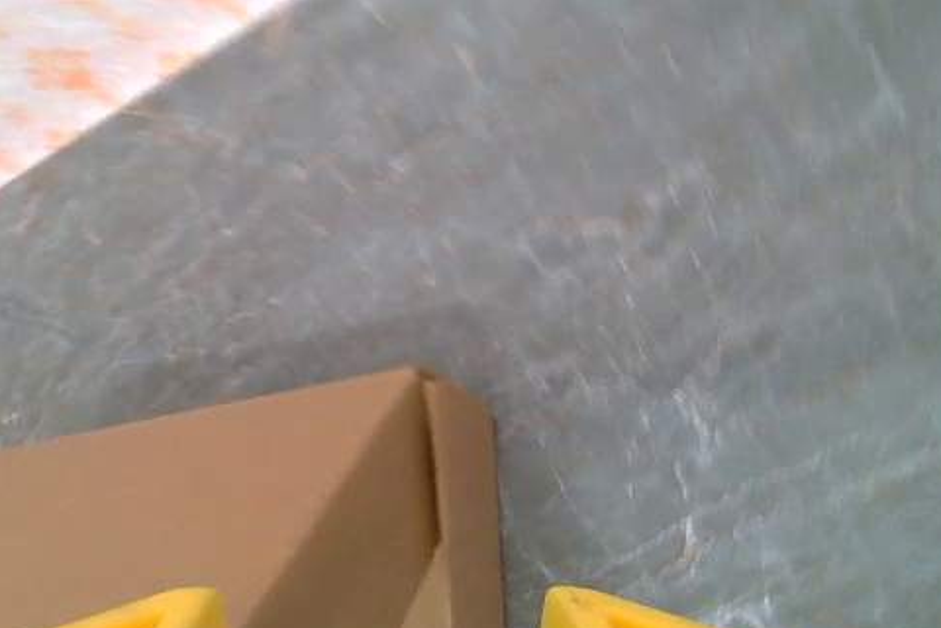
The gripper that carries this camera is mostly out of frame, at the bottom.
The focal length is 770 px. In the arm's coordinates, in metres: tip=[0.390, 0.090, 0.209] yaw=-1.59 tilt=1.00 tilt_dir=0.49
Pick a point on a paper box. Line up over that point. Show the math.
Paper box: at (138, 519)
Going straight down, the gripper lands at: (757, 626)
Offset right in the picture ~ -0.160 m
Offset up in the picture ~ 0.034 m
Picture right, in the arm's axes = (cos(yaw), sin(yaw)) = (cos(-1.59), sin(-1.59)) = (-0.019, -1.000)
Picture up, in the arm's axes = (-sin(yaw), cos(yaw)) = (1.000, -0.019)
Move = offset right * picture right + offset up * picture up = -0.160 * (-0.019, -1.000) + 0.034 * (1.000, -0.019) = (0.037, 0.159) m
Goal = tip + move = (0.390, 0.090) + (0.037, 0.159) = (0.427, 0.249) m
Length of the move = sqrt(0.037**2 + 0.159**2) = 0.163 m
Already lined up (within 0.02 m)? 0.163 >= 0.02, so no
